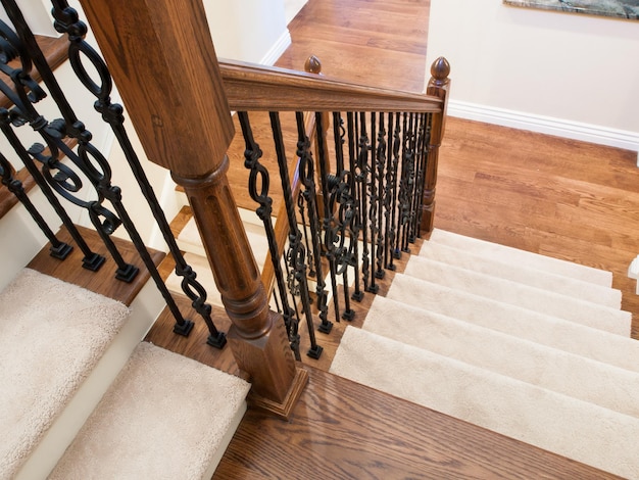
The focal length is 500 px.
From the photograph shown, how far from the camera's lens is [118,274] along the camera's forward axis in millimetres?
1246

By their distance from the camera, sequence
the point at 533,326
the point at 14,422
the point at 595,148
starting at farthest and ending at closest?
the point at 595,148 > the point at 533,326 > the point at 14,422

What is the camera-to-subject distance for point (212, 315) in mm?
1340

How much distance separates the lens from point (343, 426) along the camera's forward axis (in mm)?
1282

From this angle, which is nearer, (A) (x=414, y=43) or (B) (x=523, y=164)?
(B) (x=523, y=164)

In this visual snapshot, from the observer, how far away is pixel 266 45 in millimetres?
4410

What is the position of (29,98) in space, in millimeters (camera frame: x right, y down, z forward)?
(-591, -288, 1021)

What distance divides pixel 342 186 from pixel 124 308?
652 millimetres

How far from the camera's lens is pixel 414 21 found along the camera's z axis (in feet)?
16.2

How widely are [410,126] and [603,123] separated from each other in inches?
91.8

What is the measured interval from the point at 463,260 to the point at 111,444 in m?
2.20

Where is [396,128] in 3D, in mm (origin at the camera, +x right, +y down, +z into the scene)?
(307, -446, 2002)

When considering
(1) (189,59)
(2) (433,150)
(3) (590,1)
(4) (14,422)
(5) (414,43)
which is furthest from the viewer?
(5) (414,43)

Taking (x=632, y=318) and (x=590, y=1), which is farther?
(x=590, y=1)

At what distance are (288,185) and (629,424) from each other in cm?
123

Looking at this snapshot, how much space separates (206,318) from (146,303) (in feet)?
0.60

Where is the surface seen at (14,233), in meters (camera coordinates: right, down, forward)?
(-0.77, -0.02, 1.28)

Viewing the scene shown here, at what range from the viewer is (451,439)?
1278 millimetres

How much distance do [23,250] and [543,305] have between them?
2.17 m

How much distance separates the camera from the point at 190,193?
32.4 inches

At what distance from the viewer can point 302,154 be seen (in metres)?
1.11

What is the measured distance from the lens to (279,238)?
2.23 m

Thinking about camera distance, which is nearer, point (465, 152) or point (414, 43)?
point (465, 152)
